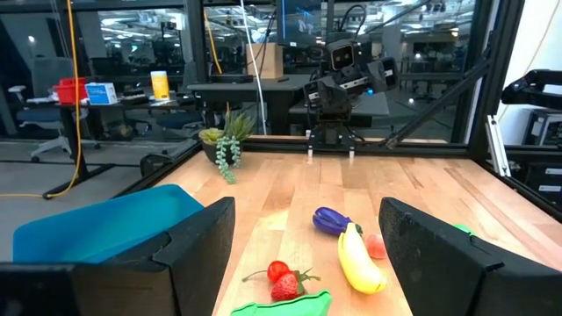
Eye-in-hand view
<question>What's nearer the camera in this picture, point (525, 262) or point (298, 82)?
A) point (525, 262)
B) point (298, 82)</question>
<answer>A) point (525, 262)</answer>
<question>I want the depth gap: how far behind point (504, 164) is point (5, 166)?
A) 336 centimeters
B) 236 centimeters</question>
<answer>B) 236 centimeters</answer>
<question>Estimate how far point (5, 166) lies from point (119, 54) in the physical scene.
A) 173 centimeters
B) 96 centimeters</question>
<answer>A) 173 centimeters</answer>
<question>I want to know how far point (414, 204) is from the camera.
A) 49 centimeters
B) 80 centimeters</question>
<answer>A) 49 centimeters</answer>
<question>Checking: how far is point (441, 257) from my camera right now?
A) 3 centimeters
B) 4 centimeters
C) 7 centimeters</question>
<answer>C) 7 centimeters</answer>
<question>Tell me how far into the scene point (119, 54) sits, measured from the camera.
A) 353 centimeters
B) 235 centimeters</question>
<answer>A) 353 centimeters</answer>
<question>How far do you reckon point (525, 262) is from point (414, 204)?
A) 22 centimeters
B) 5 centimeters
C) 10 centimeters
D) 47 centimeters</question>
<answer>D) 47 centimeters</answer>
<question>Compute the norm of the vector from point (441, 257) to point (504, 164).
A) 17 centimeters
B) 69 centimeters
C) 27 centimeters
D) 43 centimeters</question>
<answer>B) 69 centimeters</answer>
